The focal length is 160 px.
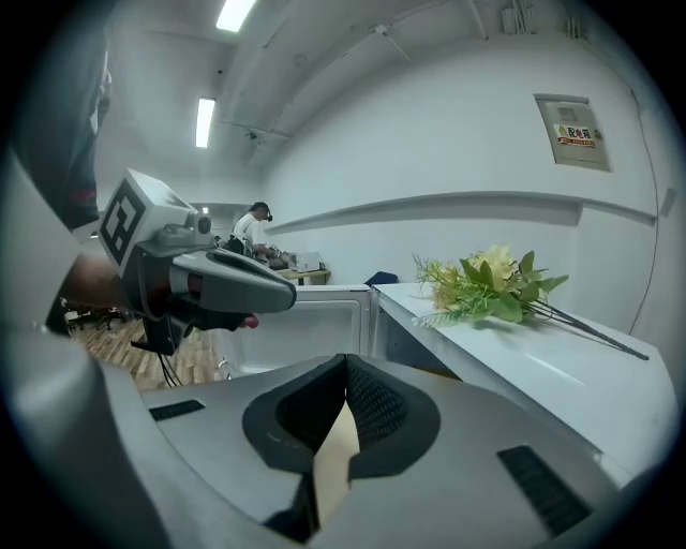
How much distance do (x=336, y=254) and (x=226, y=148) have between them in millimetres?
3339

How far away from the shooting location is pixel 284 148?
8.038ft

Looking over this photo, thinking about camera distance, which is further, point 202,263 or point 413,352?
point 413,352

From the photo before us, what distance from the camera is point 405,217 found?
1374 millimetres

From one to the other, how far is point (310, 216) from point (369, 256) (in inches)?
42.26

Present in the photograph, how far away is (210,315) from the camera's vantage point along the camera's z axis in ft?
0.46

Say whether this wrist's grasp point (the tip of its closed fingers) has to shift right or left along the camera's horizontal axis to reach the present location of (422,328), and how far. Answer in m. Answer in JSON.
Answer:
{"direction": "right", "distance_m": 0.099}

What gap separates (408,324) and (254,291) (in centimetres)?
18.7

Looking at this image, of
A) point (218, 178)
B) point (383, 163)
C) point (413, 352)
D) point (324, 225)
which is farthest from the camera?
point (218, 178)

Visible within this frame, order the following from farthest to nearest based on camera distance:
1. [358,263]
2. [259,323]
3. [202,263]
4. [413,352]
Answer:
[358,263]
[413,352]
[259,323]
[202,263]

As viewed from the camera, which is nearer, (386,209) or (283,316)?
(283,316)

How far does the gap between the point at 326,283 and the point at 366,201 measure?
129.3cm

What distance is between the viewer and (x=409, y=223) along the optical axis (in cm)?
135.9

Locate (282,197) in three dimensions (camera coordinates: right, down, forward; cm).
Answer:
(-115.2, -142.8, 270.3)

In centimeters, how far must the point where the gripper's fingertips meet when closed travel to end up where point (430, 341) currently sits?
11.8

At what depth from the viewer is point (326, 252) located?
223.2cm

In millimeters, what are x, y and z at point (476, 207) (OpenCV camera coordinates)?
(968, -501, 949)

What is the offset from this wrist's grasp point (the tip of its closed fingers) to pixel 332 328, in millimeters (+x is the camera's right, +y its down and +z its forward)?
(-18, 55, 212)

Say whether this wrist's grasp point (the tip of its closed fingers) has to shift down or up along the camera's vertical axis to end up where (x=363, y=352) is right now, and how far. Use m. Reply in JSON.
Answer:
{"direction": "down", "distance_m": 0.115}

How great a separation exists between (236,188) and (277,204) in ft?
4.36

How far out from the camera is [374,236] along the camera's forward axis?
5.404 ft

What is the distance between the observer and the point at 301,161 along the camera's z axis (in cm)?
214.1

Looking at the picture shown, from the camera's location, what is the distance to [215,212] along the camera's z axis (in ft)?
10.97

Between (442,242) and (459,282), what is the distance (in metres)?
1.24

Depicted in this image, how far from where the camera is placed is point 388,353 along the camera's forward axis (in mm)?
353

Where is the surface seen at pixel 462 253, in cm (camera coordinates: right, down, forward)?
(90.5, -16.9, 108.5)

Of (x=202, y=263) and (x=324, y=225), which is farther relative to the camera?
(x=324, y=225)
